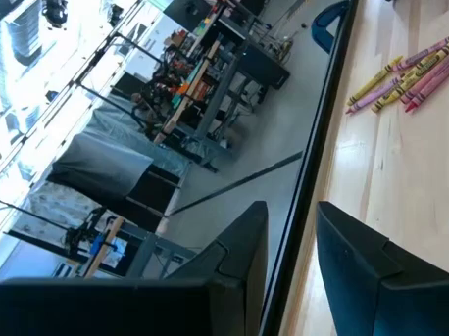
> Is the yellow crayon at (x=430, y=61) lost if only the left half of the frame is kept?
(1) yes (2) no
(1) yes
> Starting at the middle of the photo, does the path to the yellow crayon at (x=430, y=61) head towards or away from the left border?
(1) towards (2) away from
(2) away from
